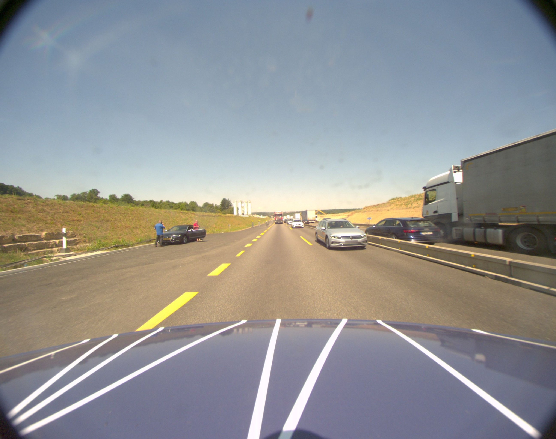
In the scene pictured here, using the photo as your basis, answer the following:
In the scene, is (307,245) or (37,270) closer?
(37,270)

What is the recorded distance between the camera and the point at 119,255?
10852 mm

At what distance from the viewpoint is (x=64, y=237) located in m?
11.2

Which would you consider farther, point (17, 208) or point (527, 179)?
point (17, 208)

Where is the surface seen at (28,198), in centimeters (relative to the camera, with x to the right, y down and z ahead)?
(-1773, -163, 1379)

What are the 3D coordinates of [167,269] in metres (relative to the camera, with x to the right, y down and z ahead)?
(-4.05, 1.73, 7.07)

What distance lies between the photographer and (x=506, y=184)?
7213 millimetres

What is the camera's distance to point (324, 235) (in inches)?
416

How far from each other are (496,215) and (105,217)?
2351cm

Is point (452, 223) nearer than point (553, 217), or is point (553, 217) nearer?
point (553, 217)

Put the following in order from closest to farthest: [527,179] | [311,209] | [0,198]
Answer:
1. [527,179]
2. [0,198]
3. [311,209]

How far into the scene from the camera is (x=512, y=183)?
7.04m

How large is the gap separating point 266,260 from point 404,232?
245 inches

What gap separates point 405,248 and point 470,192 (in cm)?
448

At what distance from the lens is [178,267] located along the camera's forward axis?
23.9 feet

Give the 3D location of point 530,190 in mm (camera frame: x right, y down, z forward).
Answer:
(8427, -1059, 6550)

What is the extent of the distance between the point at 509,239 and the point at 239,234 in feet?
68.2

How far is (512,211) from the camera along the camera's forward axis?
710cm

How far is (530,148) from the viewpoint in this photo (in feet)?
21.4

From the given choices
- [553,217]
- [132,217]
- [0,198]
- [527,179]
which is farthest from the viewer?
[132,217]

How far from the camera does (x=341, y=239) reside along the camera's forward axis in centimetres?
1019

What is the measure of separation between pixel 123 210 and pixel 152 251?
10.2 meters

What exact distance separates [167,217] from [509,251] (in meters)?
27.9
